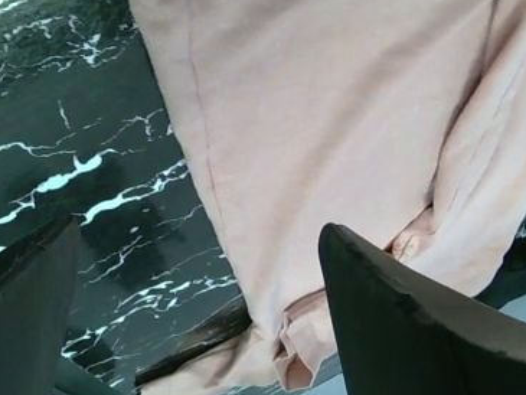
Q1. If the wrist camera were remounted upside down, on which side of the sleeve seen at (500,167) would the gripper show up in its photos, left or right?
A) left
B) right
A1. B

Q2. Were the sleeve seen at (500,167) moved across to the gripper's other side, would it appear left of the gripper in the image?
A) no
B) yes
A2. B

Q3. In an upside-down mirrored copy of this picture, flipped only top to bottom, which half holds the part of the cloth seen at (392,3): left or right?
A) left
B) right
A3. B

